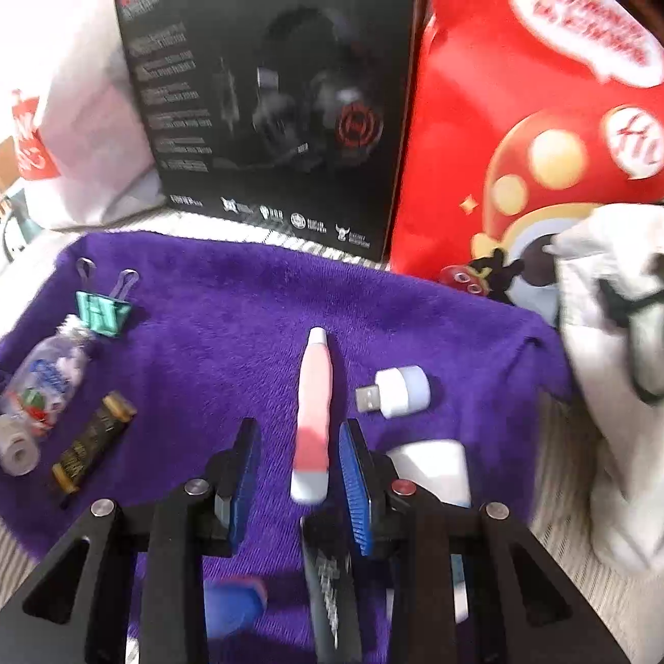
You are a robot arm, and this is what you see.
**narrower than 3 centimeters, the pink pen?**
Yep.

